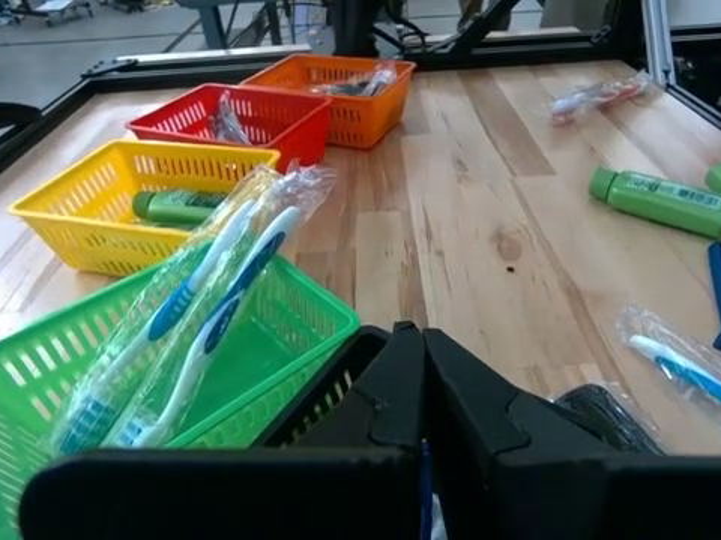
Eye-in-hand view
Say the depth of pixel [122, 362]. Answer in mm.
247 mm
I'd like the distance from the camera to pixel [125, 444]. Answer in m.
0.224 m
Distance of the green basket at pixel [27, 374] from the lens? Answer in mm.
243 mm
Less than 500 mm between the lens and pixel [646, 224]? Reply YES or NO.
YES
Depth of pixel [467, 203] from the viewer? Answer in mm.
409 mm
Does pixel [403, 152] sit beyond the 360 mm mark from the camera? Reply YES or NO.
YES
